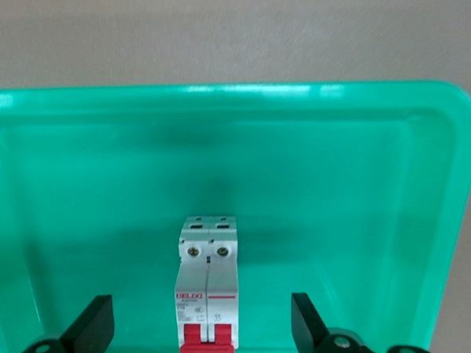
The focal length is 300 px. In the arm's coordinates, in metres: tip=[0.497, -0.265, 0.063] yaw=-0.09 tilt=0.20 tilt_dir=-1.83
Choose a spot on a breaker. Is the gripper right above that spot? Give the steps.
Breaker: pixel (208, 293)
Spot straight below the gripper: (202, 299)
Gap right in the image ≈ 0.004 m
Gap up in the image ≈ 0.003 m
Image right, in the arm's axes = (cos(yaw), sin(yaw)) = (cos(-0.09), sin(-0.09)) = (0.996, -0.090)
Image up, in the arm's axes = (-sin(yaw), cos(yaw)) = (0.090, 0.996)
Move = gap right × image right + gap up × image up = 0.004 × (0.996, -0.090) + 0.003 × (0.090, 0.996) = (0.004, 0.003) m
Goal = tip + move = (0.497, -0.265) + (0.004, 0.003) = (0.501, -0.262) m
Distance to move = √(0.004² + 0.003²) = 0.005 m
Lined up (within 0.02 m)? 0.005 < 0.02, so yes
